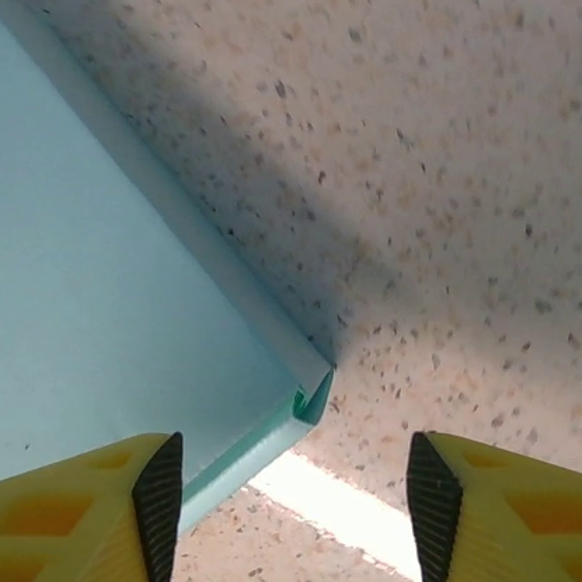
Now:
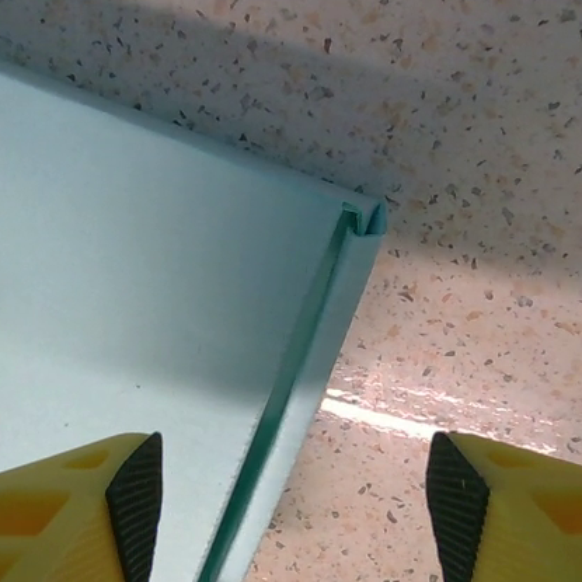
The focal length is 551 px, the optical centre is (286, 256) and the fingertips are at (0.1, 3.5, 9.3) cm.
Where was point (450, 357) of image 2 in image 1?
[359, 471]
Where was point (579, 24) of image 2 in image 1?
[526, 221]
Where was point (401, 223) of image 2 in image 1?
[345, 342]
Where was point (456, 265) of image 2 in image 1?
[383, 391]
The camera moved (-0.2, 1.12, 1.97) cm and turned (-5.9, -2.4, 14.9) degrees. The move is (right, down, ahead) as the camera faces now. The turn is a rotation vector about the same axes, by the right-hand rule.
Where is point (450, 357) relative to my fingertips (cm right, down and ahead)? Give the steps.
Match in image 1: (359, 471)
Lens distortion: small
Without the rotation = (359, 471) rotated by (5.9, 2.4, -14.9) degrees = (424, 382)
Parallax in x = 424 - 450 = -26 px
Pixels from centre = 424 - 286 = 138 px
Depth = (focal length * move right - pixels from centre * move ahead) / parallax = (551 * (-0.2) - 138 * 1.97) / (-26) = (-110.2 - 271.86) / (-26) = -382.06 / (-26) = 14.7 cm
Right of the camera = (x - centre x) * depth / focal length = (450 - 286) * 14.7 / 551 = 4.4 cm
Down from the camera = (y - centre y) * depth / focal length = (357 - 256) * 14.7 / 551 = 2.7 cm
From the fingertips = (right, down, depth) - fingertips = (4.4, 2.7, 14.7) - (0.1, 3.5, 9.3) = (4.3, -0.8, 5.4) cm
Would closing now pinch that exact spot? no
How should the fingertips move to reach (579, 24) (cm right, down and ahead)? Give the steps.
Match in image 1: (526, 221)
Lens distortion: small
Without the rotation = (526, 221) rotated by (5.9, 2.4, -14.9) degrees = (533, 97)
Parallax in y = 97 - 24 = 73 px
Pixels from centre = 97 - 256 = -159 px
Depth = (focal length * move down - pixels from centre * move ahead) / parallax = (551 * 1.12 - (-159) * 1.97) / 73 = (617.12 - (-313.23)) / 73 = 930.35 / 73 = 12.7 cm
Right of the camera = (x - centre x) * depth / focal length = (579 - 286) * 12.7 / 551 = 6.8 cm
Down from the camera = (y - centre y) * depth / focal length = (24 - 256) * 12.7 / 551 = -5.3 cm
From the fingertips = (right, down, depth) - fingertips = (6.8, -5.3, 12.7) - (0.1, 3.5, 9.3) = (6.7, -8.8, 3.4) cm
Would closing now pinch that exact spot? no
